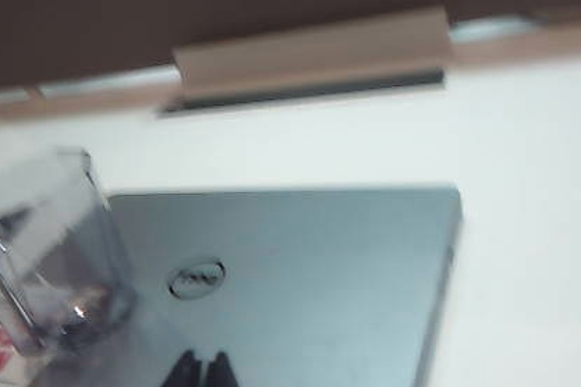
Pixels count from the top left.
the laptop at (x=318, y=286) side relative to gripper (left/right)	right
forward reach from fingertips to the laptop at (x=318, y=286)	22.5cm
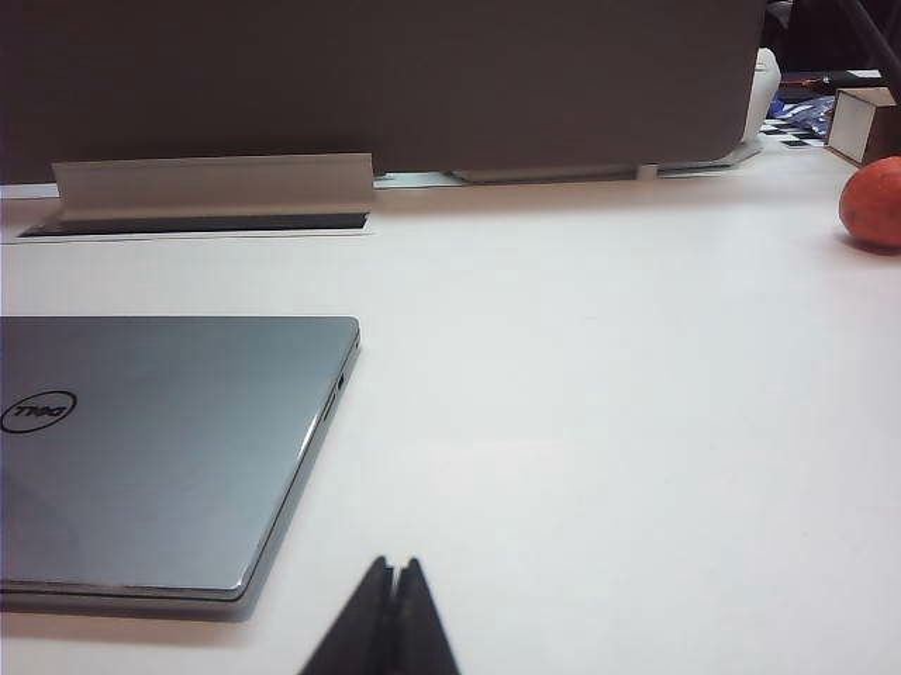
the laptop at (x=161, y=439) side relative to gripper (left/right)	left
forward reach from fingertips to the laptop at (x=161, y=439)	19.6cm
